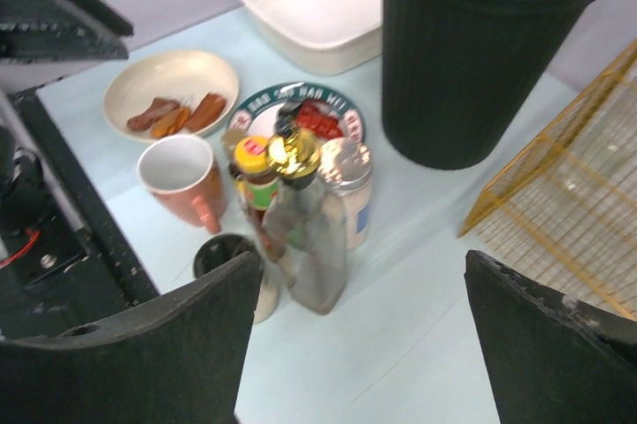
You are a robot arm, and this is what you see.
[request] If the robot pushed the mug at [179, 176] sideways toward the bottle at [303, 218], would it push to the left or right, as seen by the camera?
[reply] Right
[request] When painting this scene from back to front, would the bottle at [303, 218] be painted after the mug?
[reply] Yes
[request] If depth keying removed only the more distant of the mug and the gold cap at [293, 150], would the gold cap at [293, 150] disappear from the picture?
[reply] No
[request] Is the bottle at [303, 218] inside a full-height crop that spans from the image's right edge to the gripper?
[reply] No
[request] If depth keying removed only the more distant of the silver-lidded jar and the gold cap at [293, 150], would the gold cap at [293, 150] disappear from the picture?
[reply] No
